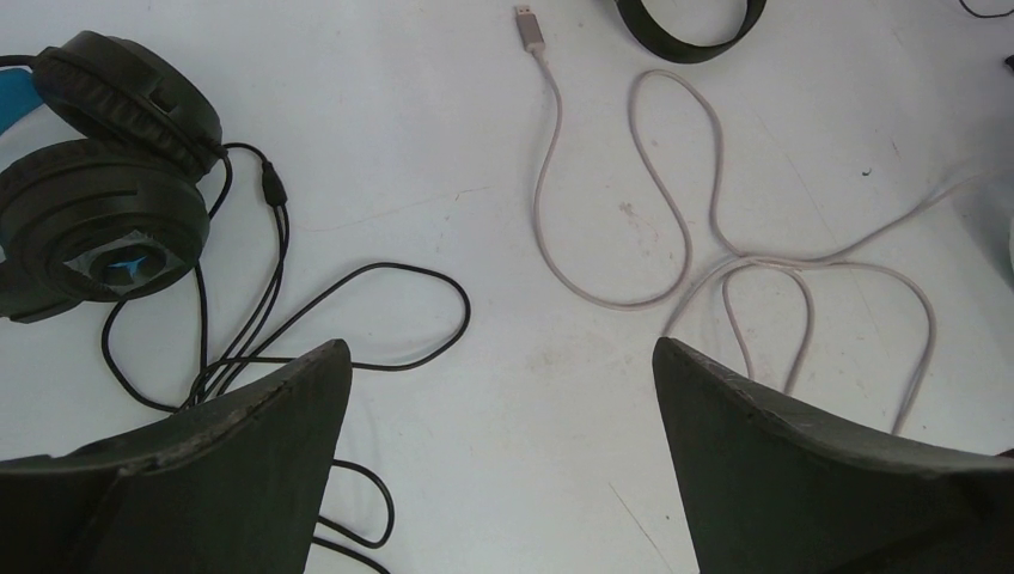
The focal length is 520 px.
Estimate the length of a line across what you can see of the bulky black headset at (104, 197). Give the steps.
Physical size ~ 15.5 cm
Edges: (85, 300), (135, 43)
Apparent size = sqrt((135 - 85)**2 + (300 - 43)**2) = 262 px
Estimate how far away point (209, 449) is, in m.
0.077
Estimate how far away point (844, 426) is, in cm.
8.7
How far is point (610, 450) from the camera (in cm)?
36.2
